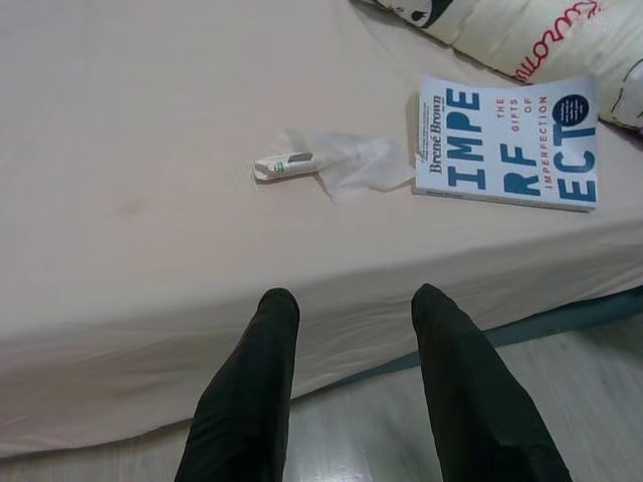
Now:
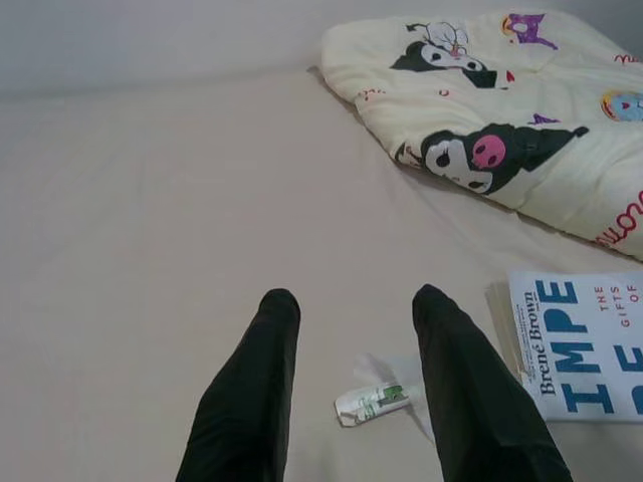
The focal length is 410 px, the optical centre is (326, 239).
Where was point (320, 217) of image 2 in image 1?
[268, 34]
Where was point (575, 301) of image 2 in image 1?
[477, 108]
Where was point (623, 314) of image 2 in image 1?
[515, 122]
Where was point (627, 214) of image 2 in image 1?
[542, 42]
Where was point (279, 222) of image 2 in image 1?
[228, 35]
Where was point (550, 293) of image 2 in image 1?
[457, 100]
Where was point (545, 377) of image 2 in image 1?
[435, 160]
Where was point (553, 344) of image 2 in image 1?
[449, 138]
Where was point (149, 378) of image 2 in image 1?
[93, 138]
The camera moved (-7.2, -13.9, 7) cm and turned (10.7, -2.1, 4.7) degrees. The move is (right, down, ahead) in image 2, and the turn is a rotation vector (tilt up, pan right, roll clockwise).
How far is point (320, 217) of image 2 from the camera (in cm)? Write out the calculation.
Same point in image 1: (268, 34)
Lens distortion: small
Corrected for the turn = (268, 34) rotated by (-10.7, 2.1, -4.7) degrees = (274, 127)
Parallax in y = 127 - 217 = -90 px
Pixels from centre = 127 - 239 = -112 px
Depth = (focal length * move down - pixels from centre * move ahead) / parallax = (410 * (-13.9) - (-112) * 7) / (-90) = (-5699 - (-784)) / (-90) = -4915 / (-90) = 54.6 cm
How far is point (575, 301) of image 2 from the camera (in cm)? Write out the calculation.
Same point in image 1: (477, 108)
Lens distortion: small
Corrected for the turn = (477, 108) rotated by (-10.7, 2.1, -4.7) degrees = (479, 175)
Parallax in y = 175 - 301 = -126 px
Pixels from centre = 175 - 239 = -64 px
Depth = (focal length * move down - pixels from centre * move ahead) / parallax = (410 * (-13.9) - (-64) * 7) / (-126) = (-5699 - (-448)) / (-126) = -5251 / (-126) = 41.7 cm
